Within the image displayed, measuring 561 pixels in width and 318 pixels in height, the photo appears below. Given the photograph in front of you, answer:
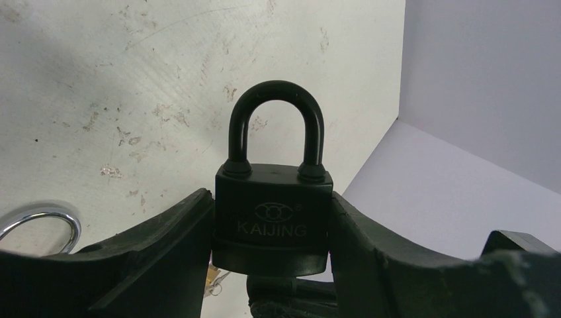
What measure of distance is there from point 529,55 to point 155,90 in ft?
1.879

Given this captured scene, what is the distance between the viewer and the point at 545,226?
69.0 cm

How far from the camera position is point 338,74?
449mm

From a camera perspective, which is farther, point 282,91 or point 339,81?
point 339,81

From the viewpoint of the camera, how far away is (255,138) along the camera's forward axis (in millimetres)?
370

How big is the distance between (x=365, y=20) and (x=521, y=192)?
65.0cm

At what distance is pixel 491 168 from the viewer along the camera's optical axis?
30.46 inches

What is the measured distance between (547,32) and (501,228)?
0.494m

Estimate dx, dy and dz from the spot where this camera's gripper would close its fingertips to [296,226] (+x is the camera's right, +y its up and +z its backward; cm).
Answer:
(1.3, -1.0, 2.6)

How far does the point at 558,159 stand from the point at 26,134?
0.879 metres

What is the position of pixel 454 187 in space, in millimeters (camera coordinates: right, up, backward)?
(485, -69, -783)

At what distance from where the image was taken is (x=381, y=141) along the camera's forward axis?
89.6 centimetres

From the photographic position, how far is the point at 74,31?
0.173 meters

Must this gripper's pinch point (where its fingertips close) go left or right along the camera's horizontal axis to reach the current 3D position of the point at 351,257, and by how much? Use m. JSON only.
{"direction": "right", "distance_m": 0.027}

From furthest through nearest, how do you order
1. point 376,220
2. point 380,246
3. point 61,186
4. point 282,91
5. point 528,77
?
1. point 376,220
2. point 528,77
3. point 61,186
4. point 282,91
5. point 380,246

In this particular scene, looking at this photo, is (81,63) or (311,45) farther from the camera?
(311,45)

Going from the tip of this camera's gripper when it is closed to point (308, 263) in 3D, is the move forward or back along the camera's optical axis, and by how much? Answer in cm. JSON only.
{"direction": "back", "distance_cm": 2.3}

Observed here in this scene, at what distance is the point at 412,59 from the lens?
0.640m

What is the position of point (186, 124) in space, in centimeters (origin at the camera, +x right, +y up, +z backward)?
(-8.8, 3.6, -27.5)

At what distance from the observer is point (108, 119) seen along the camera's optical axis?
21.6cm

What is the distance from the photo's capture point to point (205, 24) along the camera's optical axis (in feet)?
0.777

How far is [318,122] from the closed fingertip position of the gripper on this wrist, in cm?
4.8

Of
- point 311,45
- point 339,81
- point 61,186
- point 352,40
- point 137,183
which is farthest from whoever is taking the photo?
point 339,81

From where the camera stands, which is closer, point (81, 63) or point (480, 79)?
point (81, 63)

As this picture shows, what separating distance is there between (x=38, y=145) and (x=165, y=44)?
4.45 inches

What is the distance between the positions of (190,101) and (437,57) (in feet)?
1.806

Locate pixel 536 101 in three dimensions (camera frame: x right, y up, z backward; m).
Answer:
(0.477, 0.114, -0.523)
